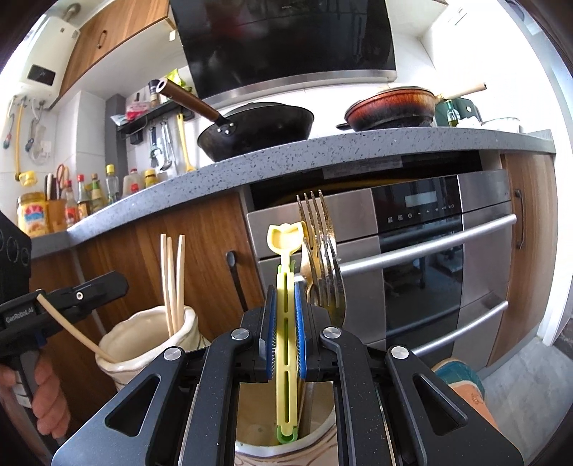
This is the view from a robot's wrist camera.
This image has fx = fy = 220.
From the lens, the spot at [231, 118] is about 45.8 centimeters away.
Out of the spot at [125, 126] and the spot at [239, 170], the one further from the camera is the spot at [125, 126].
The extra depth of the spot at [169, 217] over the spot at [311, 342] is 26.4 centimeters.
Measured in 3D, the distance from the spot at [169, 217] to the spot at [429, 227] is 45.3 centimeters.
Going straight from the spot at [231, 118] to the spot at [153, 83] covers 69.6 centimeters.
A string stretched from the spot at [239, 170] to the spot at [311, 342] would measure 27.1 centimeters.
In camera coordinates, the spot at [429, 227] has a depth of 33.2 centimeters.
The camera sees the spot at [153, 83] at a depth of 69.6 centimeters.
